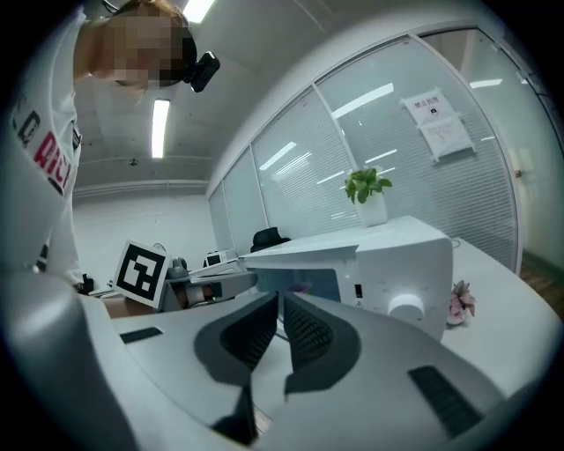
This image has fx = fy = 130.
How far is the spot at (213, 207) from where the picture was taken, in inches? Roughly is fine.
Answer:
Its depth is about 110 inches.
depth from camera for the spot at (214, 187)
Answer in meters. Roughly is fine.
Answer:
Roughly 2.58 meters.
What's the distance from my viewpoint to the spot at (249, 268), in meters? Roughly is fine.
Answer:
Roughly 0.37 meters.
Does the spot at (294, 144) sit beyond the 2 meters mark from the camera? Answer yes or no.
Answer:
No.
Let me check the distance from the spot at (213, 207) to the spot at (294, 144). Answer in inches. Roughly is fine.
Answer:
roughly 94 inches
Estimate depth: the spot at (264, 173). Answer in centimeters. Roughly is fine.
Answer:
148 centimeters or so.
